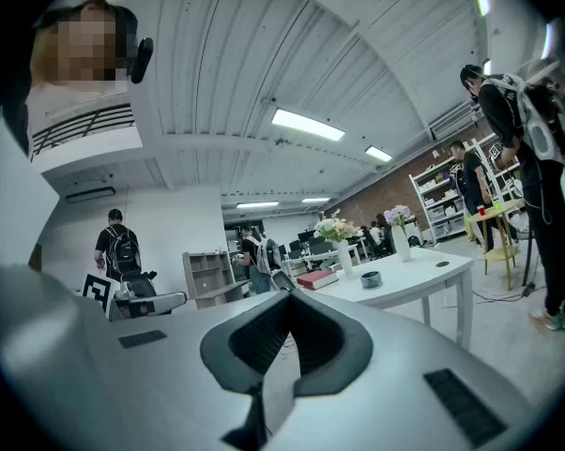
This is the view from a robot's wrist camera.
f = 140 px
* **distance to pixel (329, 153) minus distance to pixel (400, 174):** -52 centimetres.
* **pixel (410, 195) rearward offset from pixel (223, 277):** 101 centimetres.
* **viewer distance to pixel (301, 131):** 218 centimetres.
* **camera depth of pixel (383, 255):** 359 centimetres.
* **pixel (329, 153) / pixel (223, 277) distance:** 336 centimetres.
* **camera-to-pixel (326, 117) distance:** 193 centimetres.
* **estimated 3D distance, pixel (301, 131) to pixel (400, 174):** 358 centimetres.
